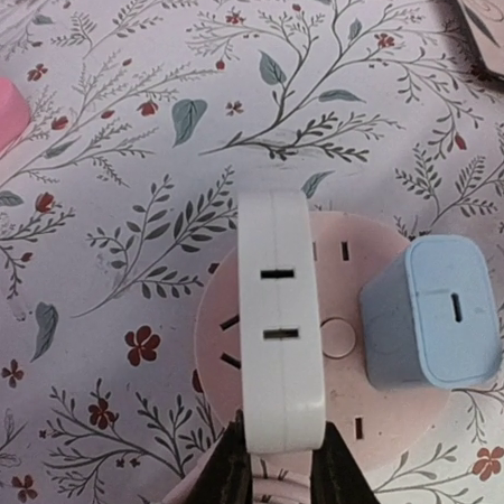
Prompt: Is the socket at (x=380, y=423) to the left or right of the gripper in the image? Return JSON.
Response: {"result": "right"}

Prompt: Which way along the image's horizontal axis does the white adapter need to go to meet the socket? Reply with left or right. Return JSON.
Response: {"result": "right"}

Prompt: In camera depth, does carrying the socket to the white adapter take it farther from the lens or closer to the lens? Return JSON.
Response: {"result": "closer"}

